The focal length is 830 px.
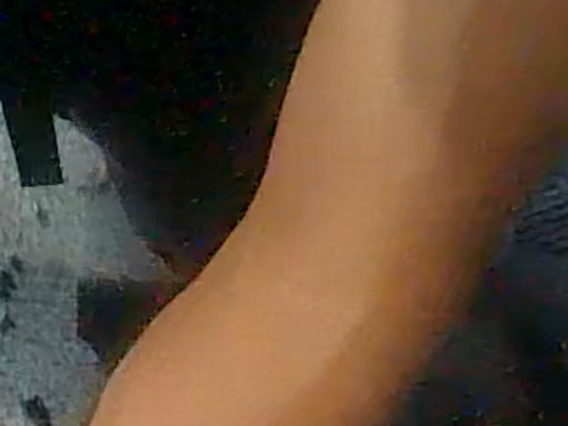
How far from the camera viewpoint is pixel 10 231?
2.411 feet

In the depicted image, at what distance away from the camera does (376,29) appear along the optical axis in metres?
0.238

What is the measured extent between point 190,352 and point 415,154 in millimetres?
93

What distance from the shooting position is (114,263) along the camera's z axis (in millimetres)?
738

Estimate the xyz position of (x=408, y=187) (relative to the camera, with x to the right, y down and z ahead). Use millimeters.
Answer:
(31, -7, 247)

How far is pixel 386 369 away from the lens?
0.859ft

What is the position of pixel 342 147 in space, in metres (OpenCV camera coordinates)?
(0.014, -0.018, 0.246)

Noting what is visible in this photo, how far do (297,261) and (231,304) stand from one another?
1.16 inches

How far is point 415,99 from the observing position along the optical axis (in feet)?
0.778

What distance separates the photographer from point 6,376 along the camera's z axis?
0.685 meters

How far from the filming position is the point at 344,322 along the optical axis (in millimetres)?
253

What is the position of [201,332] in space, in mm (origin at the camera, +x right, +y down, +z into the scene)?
(-27, 39, 273)

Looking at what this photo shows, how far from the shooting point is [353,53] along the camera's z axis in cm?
24.3

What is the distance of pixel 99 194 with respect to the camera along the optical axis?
2.513 feet

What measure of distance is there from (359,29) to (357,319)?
0.081 metres
